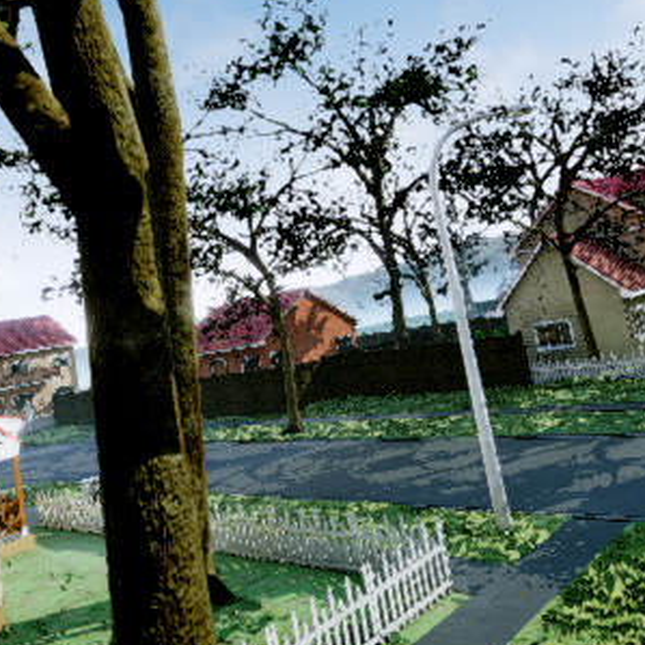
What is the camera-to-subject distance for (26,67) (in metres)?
4.87

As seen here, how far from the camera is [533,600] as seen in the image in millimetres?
11713

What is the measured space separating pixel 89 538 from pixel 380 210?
31571mm

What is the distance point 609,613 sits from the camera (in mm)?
10913

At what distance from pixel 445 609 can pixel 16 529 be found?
13250mm

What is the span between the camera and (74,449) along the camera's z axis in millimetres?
41118

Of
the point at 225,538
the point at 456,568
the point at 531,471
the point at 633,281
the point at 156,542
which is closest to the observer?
the point at 156,542

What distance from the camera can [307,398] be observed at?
38755mm

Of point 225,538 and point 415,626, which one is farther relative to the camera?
point 225,538

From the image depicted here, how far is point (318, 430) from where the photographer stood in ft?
104

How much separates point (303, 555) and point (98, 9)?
12.8 m

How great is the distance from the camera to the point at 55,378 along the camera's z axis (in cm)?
6345

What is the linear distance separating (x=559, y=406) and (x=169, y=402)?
78.0 feet

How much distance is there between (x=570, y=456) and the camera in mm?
19978

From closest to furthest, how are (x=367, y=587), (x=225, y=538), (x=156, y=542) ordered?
(x=156, y=542)
(x=367, y=587)
(x=225, y=538)

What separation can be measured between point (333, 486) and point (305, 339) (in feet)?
98.7

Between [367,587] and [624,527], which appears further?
[624,527]

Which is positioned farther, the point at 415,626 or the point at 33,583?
the point at 33,583

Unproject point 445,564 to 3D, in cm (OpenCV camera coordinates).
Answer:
(206, 392, 1252)

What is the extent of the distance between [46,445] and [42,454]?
4.50 metres

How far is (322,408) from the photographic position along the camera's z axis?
37.5 meters

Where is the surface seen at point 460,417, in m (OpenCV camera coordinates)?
(5.42, 3.45, 28.28)

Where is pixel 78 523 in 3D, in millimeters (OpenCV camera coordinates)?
(-7477, 5876, 22299)
